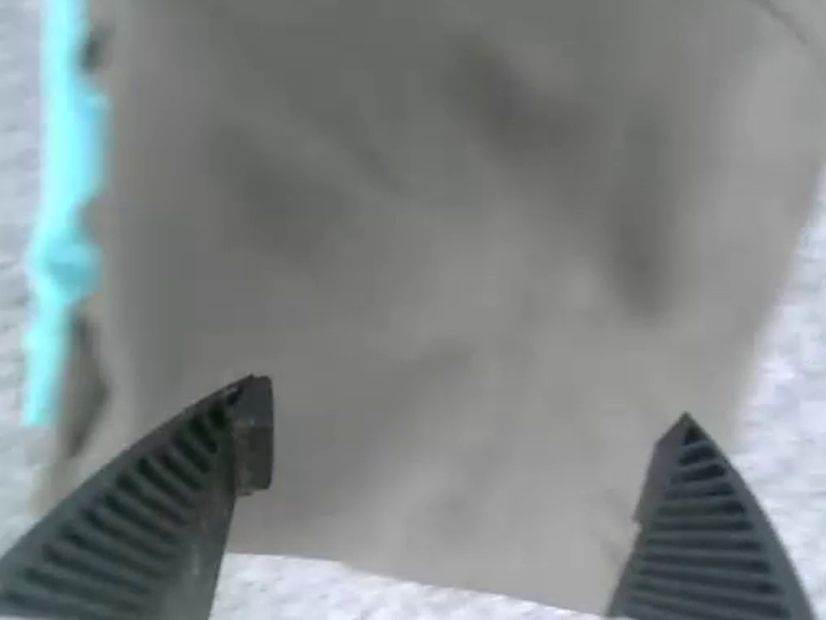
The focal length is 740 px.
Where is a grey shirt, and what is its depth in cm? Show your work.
Pixel: (442, 184)
Edges: (100, 196), (791, 257)
Span in pixels = sqrt((791 - 100)^2 + (257 - 196)^2) = 694 px
Actual span ≈ 17.3 cm
Depth = focal length * actual span / span in pixels = 740 * 17.3 / 694 = 18.4 cm
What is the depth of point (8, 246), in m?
0.181
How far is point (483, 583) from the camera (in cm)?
21.7
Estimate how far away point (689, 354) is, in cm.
19.7
